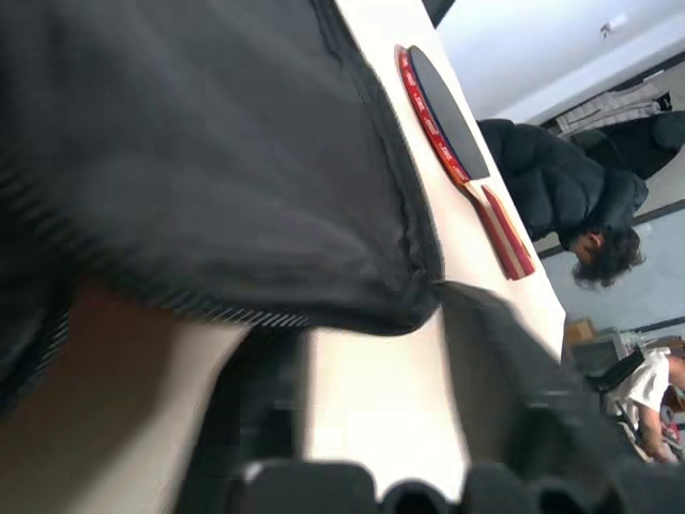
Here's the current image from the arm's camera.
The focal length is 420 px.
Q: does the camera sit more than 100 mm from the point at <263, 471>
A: no
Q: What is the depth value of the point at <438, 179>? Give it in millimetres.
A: 371 mm
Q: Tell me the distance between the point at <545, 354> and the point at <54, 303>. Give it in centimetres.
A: 9.4 cm
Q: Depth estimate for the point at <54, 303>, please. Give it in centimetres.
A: 8.3 cm
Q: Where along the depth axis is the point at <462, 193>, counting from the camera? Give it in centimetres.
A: 41.7 cm
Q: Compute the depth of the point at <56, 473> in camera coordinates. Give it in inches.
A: 3.4 in
